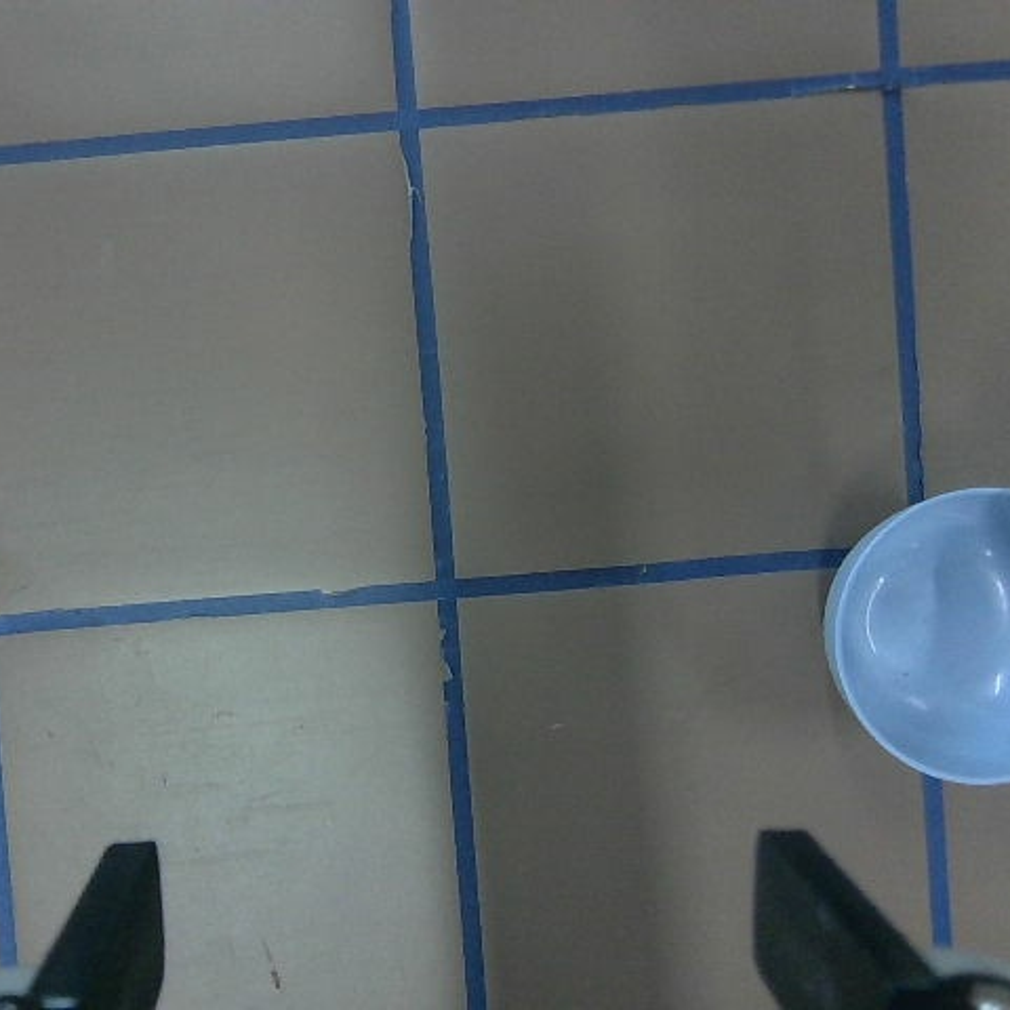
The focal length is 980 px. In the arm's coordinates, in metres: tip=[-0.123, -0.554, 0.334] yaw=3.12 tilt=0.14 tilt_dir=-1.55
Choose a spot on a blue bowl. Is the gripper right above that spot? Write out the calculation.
Blue bowl: pixel (933, 615)
Where the gripper would land: (411, 639)
Offset right in the image ≈ 0.260 m
Offset up in the image ≈ 0.007 m
Image right, in the arm's axes = (cos(yaw), sin(yaw)) = (cos(3.12), sin(3.12)) = (-1.000, 0.022)
Image up, in the arm's axes = (-sin(yaw), cos(yaw)) = (-0.022, -1.000)
Move = offset right · image right + offset up · image up = 0.260 · (-1.000, 0.022) + 0.007 · (-0.022, -1.000) = (-0.260, -0.001) m
New position = tip + move = (-0.123, -0.554) + (-0.260, -0.001) = (-0.383, -0.555) m
Length of the move = √((-0.260)² + (-0.001)²) = 0.260 m
Lined up (within 0.02 m)? 0.260 ≥ 0.02, so no
